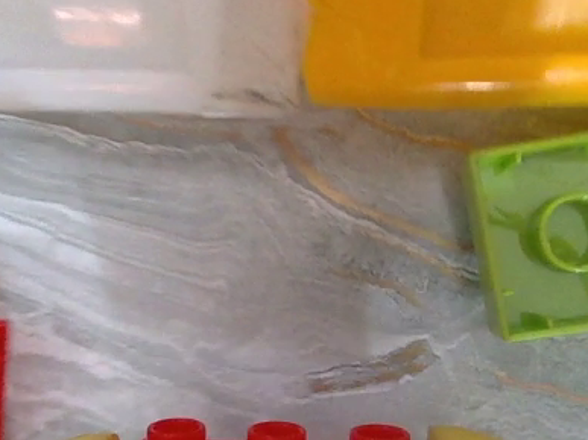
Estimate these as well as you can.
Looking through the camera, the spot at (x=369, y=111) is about 117 millimetres away.
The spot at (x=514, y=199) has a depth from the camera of 103 millimetres.
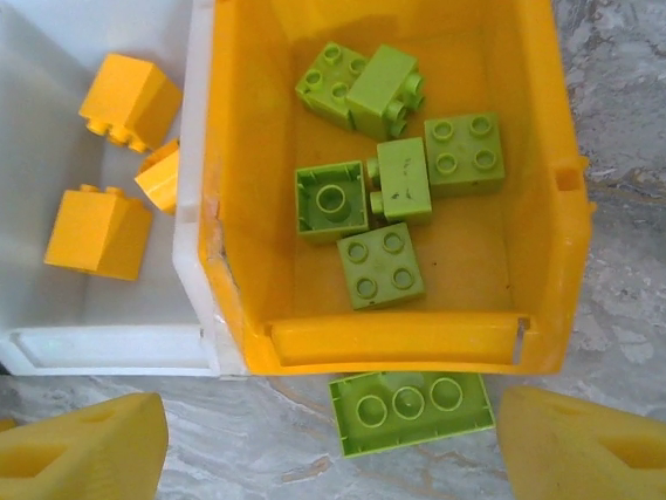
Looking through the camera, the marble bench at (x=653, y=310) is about 190 millimetres away.
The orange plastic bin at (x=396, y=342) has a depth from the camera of 171 millimetres.
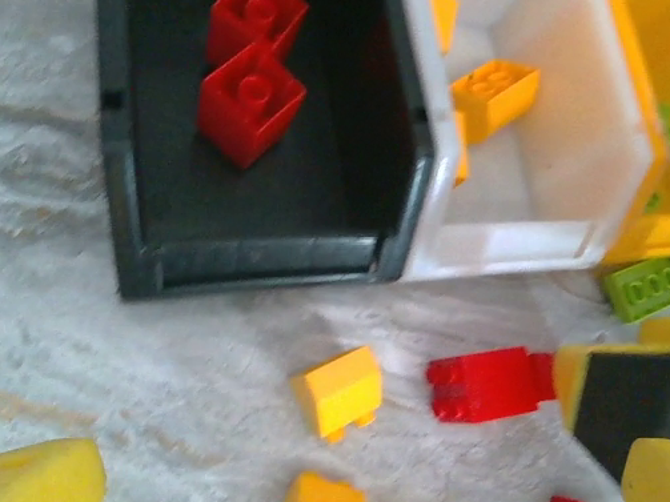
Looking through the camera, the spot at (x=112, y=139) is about 168 millimetres away.
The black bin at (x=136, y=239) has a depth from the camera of 188 millimetres.
